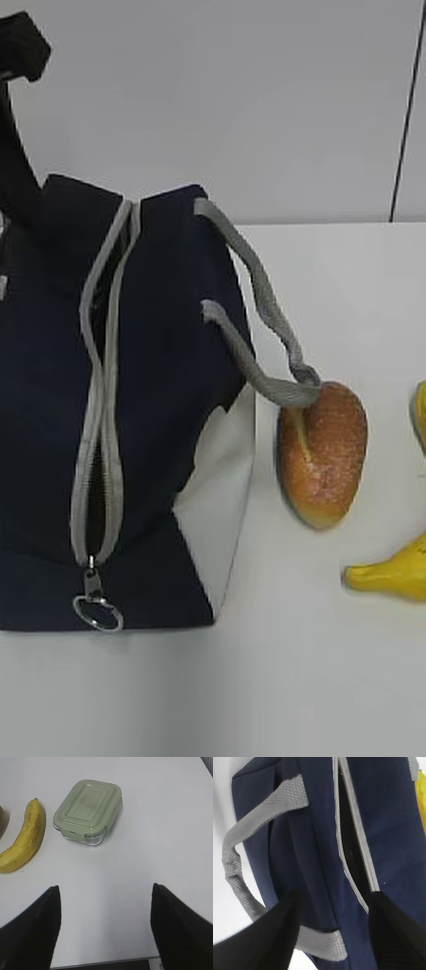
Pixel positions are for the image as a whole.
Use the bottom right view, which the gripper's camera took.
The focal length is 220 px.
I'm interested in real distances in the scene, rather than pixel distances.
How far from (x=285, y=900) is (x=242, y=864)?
25.1cm

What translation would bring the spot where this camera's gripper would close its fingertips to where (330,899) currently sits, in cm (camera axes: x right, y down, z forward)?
(-0.3, -0.8, 2.3)

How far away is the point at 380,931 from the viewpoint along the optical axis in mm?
99

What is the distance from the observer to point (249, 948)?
0.065 m

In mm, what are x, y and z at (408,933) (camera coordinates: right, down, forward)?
(32, 25, 77)

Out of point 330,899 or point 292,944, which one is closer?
point 292,944

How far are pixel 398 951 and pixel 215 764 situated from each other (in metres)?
0.331

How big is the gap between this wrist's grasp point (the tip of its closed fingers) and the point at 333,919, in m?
0.026

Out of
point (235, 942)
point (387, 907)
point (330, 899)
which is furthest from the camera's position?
point (330, 899)

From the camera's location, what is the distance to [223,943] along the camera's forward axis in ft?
0.226

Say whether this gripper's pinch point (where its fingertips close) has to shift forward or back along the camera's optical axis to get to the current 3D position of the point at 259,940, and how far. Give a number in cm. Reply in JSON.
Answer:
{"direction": "back", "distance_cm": 4.9}

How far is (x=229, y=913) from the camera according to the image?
1.111ft

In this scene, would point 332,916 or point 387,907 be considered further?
point 332,916

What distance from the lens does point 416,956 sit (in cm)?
6.2

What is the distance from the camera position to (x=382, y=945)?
0.095 m

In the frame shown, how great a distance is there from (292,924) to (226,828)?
263 millimetres

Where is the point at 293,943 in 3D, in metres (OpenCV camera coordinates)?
(-0.012, 0.038, 0.106)

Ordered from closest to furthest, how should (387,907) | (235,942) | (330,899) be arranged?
(235,942), (387,907), (330,899)

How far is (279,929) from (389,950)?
0.143ft

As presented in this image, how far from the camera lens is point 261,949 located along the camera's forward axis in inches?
2.54

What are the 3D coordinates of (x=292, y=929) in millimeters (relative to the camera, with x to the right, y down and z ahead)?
(-12, 30, 101)

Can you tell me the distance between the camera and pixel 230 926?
342mm

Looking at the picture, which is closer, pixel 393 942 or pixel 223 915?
pixel 393 942

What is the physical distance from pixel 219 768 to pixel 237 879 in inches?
6.92

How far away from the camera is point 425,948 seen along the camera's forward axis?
0.218 ft

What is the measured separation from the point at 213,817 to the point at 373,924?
28.5 centimetres
